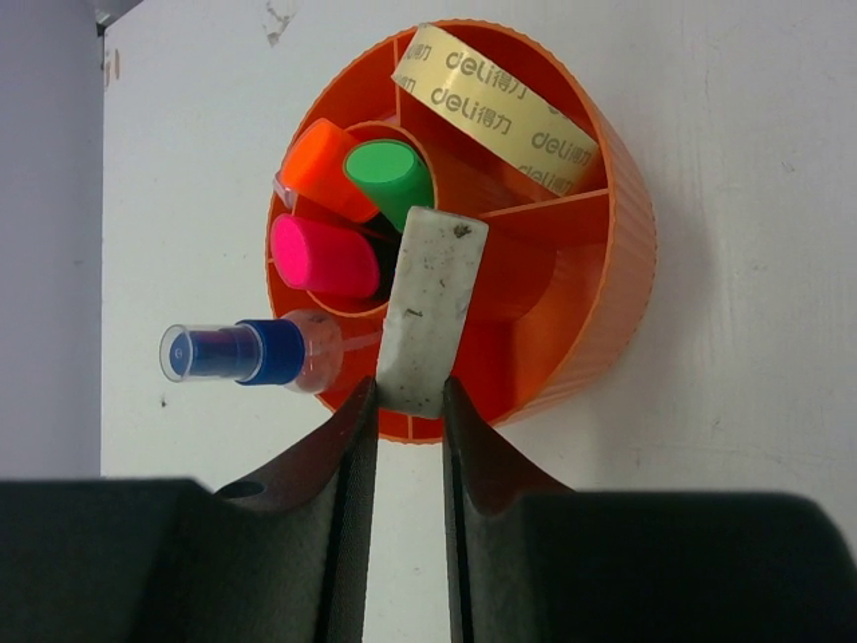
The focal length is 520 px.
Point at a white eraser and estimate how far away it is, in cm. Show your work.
Pixel: (442, 244)
Edge pixels: (400, 412), (450, 214)
Apparent span = √((450 - 400)² + (412 - 214)²) = 204 px
Real span ≈ 5.4 cm
Depth = focal length × real span / apparent span = 520 × 5.4 / 204 = 13.8 cm
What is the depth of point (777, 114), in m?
0.20
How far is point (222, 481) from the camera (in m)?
0.39
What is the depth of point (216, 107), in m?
0.41
